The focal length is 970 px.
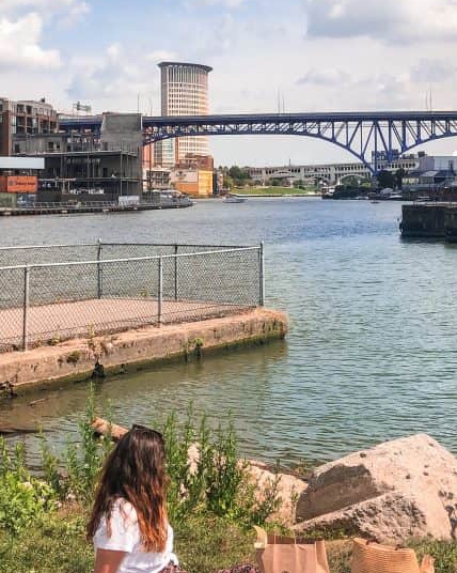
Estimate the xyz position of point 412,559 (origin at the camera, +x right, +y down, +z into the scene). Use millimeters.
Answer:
(1027, 1518, 5677)

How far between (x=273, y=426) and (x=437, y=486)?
209 inches

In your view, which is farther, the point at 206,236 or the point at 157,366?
the point at 206,236

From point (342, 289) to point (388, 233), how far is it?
40.6 metres

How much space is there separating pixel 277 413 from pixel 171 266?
1574cm

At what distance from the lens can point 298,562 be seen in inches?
204

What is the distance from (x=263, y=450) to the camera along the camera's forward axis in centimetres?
1166

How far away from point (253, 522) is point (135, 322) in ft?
33.1

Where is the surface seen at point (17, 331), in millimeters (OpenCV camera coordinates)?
(-3502, 751, 16119)

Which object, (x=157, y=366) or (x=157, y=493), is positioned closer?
(x=157, y=493)

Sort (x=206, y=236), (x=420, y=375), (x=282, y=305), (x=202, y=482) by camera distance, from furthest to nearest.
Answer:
1. (x=206, y=236)
2. (x=282, y=305)
3. (x=420, y=375)
4. (x=202, y=482)

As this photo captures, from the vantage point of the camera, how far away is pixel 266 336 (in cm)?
1924

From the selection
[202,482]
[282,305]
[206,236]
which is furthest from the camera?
[206,236]

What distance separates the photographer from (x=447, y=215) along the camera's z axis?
173 feet

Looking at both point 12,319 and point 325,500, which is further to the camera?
point 12,319

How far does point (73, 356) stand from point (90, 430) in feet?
22.7

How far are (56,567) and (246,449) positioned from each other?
5550mm

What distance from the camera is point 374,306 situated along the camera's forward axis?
25.9m

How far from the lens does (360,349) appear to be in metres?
19.0

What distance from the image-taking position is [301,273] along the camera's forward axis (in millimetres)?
36229

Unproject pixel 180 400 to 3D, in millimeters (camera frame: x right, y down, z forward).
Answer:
(-696, 1637, 14299)

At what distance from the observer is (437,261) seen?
1644 inches

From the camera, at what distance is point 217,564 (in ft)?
21.0
